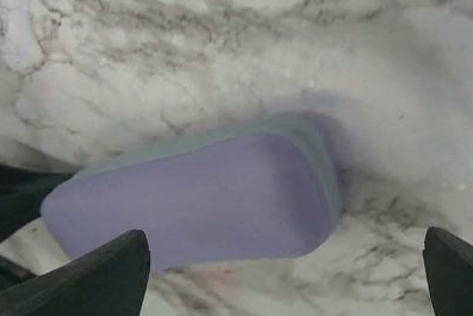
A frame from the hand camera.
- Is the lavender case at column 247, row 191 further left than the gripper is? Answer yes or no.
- yes
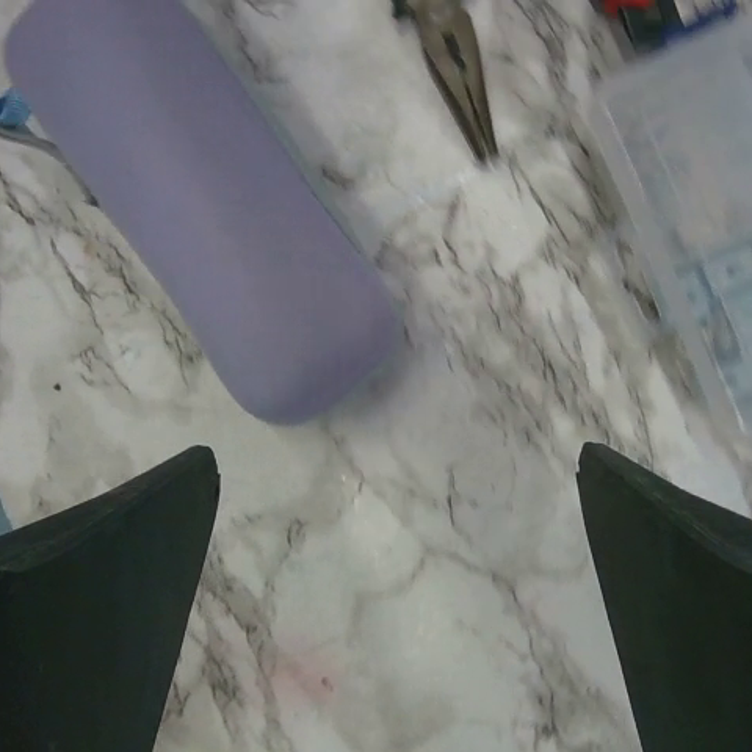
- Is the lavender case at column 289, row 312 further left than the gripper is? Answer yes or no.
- yes
